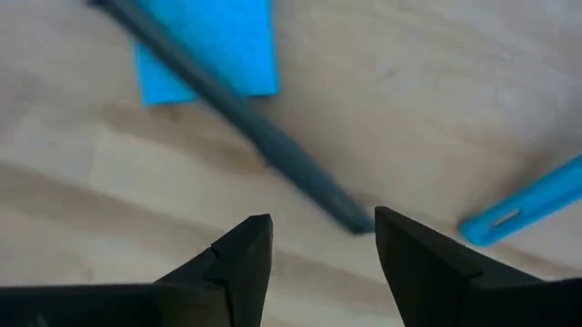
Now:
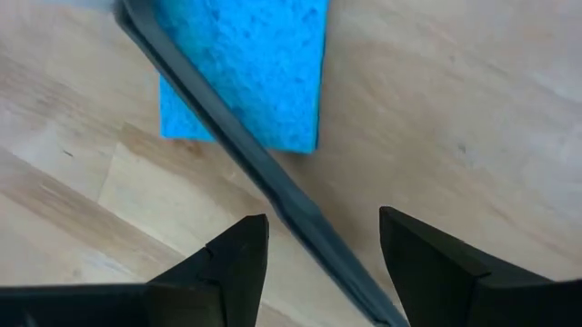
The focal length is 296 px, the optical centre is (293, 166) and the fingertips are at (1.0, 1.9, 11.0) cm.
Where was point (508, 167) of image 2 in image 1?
[428, 82]
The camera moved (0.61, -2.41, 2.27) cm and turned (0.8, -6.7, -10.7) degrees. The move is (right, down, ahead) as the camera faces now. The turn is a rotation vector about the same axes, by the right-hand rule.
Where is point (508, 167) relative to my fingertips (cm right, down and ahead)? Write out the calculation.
In image 1: (428, 82)
Lens distortion: small
With the camera's turn undone = (428, 82) rotated by (-0.8, 6.7, 10.7) degrees = (486, 112)
Shift in y = 112 − 167 = -55 px
Pixels from centre = 112 − 166 = -54 px
Depth = (focal length × move down − pixels from centre × move ahead) / shift = (296 × (-2.41) − (-54) × 2.27) / (-55) = (-713.36 − (-122.58)) / (-55) = -590.78 / (-55) = 10.7 cm
Right of the camera = (x − centre x) × depth / focal length = (508 − 293) × 10.7 / 296 = 7.8 cm
Down from the camera = (y − centre y) × depth / focal length = (167 − 166) × 10.7 / 296 = 0.0 cm
Offset = (right, down, depth) − fingertips = (7.8, 0.0, 10.7) − (1.0, 1.9, 11.0) = (6.8, -1.9, -0.3) cm
Would closing now pinch that exact spot? no
